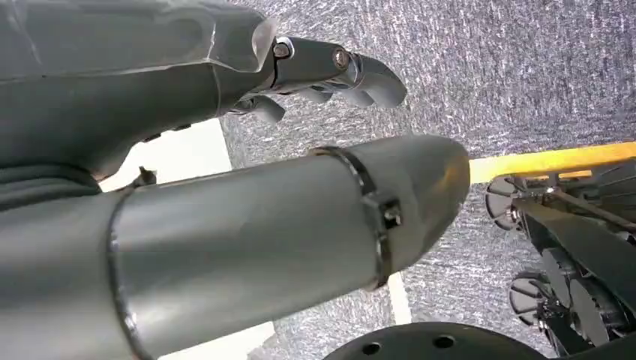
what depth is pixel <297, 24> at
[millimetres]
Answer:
About 763 mm.
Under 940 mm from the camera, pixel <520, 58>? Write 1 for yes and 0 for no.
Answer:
1
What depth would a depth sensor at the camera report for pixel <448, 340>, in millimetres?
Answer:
About 136 mm.
